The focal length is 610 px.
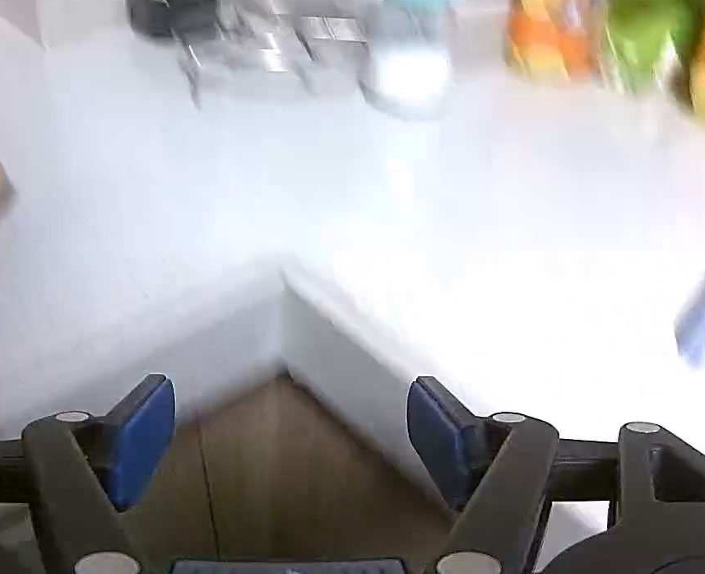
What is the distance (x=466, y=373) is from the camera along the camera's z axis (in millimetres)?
233

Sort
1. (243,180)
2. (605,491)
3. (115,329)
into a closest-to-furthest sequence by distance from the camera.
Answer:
(605,491) < (115,329) < (243,180)

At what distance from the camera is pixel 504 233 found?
30.6 cm

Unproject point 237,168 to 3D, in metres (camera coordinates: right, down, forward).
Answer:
(-0.064, -0.067, 0.335)

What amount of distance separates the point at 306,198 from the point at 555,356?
0.151m

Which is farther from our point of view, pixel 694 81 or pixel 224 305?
pixel 694 81

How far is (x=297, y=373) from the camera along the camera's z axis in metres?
0.276

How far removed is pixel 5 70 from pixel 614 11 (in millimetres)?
542

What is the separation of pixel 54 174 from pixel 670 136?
449 mm

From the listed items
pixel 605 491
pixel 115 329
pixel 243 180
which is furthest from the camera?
pixel 243 180

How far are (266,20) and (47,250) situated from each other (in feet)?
0.905

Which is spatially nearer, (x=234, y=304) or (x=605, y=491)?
(x=605, y=491)

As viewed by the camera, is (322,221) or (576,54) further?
(576,54)

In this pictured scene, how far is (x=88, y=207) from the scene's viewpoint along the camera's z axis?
29.5 cm

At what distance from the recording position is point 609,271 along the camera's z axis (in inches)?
11.42

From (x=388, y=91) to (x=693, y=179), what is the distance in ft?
0.747

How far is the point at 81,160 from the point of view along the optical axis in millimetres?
332

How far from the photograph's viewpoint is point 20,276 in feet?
0.824

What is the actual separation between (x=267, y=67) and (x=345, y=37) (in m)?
0.081

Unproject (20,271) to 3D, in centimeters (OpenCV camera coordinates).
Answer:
(-15.4, -0.5, 25.4)

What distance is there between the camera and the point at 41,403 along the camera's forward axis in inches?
7.93

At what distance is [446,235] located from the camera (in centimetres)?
30.2

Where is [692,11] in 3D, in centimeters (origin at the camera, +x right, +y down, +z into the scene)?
(31.1, -23.4, 44.3)
